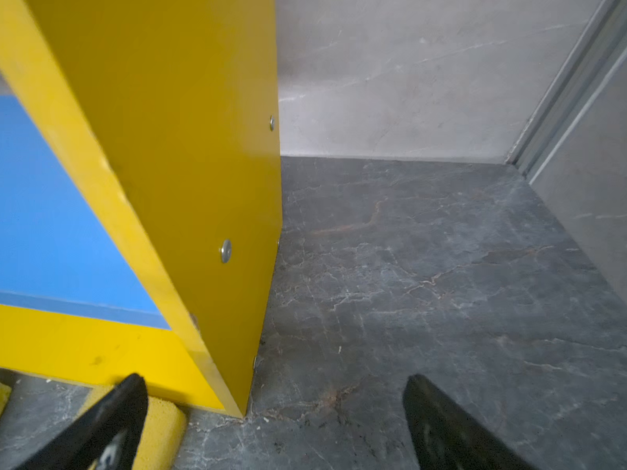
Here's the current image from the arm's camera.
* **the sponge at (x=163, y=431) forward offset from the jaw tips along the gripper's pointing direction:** 4 centimetres
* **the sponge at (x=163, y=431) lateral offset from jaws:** 7 centimetres to the left
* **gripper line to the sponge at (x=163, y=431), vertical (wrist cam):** 10 centimetres down
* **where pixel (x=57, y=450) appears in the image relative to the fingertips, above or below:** below
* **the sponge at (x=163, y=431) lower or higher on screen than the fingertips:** lower
